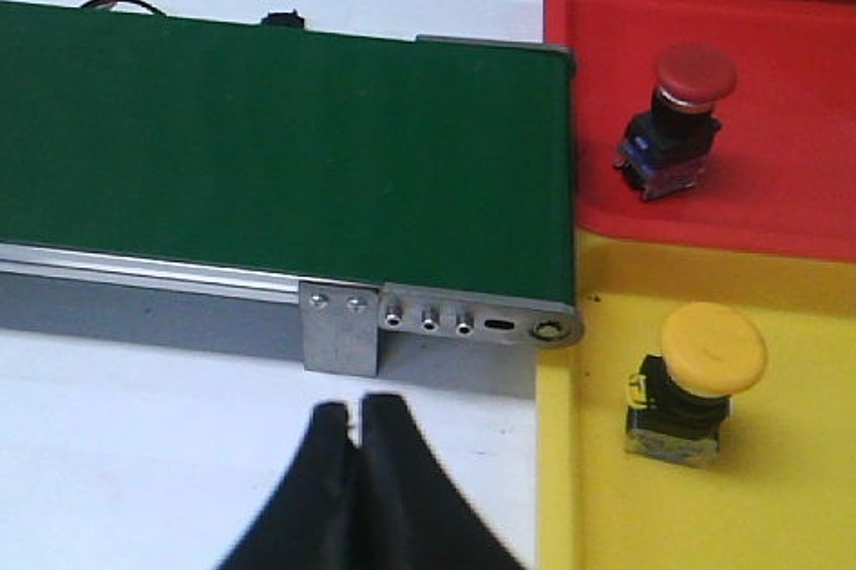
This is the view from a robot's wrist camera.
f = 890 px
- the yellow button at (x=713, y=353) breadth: 0.036 m
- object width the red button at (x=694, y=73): 0.035 m
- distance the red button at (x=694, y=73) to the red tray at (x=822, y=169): 0.119 m
